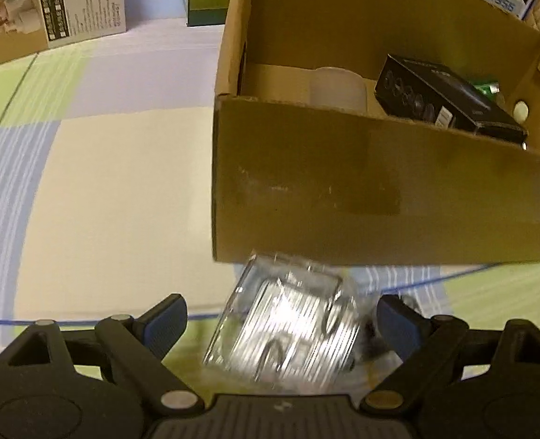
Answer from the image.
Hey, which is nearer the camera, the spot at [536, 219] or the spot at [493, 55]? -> spot at [536, 219]
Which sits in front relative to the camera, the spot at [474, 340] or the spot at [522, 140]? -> spot at [474, 340]
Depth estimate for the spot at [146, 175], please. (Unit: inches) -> 9.4
